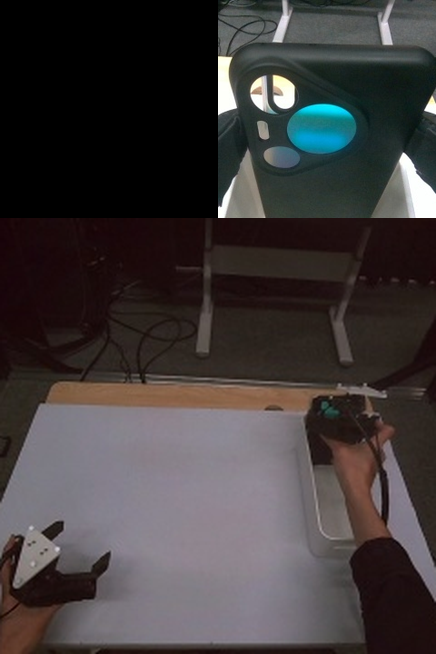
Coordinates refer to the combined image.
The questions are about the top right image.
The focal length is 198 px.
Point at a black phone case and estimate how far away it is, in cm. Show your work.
Location: (340, 136)
Endpoints: (244, 130), (412, 130)
Size in pixels = 412 - 244 = 168 px
Real size ≈ 6.9 cm
Depth = focal length * real size / size in pixels = 198 * 6.9 / 168 = 8.1 cm
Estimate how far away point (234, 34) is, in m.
1.444
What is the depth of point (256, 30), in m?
1.478
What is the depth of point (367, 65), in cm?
6.6
